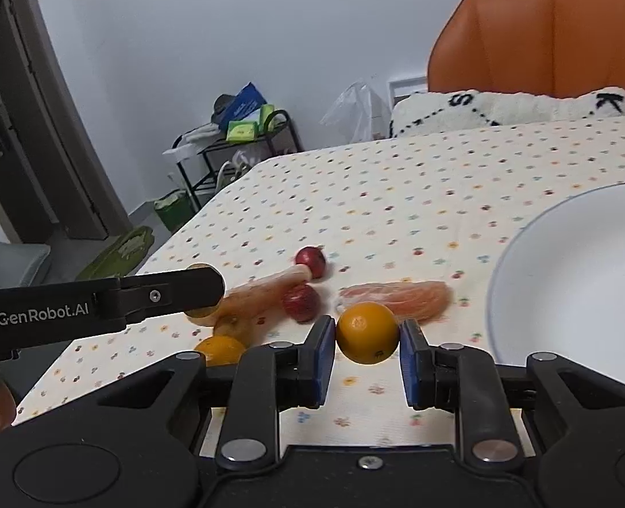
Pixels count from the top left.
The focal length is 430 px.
(1) The spot at (354, 413): more than 40 cm from the lens or not? True or false?
Solution: False.
(2) Which of these two is further from the camera: the spot at (347, 400), the spot at (54, 56)?
Solution: That's the spot at (54, 56).
(3) State how much farther from the camera the spot at (123, 223) is than the spot at (508, 324). No need to be exact.
Solution: 248 cm more distance.
(4) How far is the spot at (475, 208) from where the picture was taken? No need to be exact.
Solution: 33 cm, roughly.
(5) the depth at the spot at (368, 188)? No need to be exact.
Solution: About 42 cm from the camera.
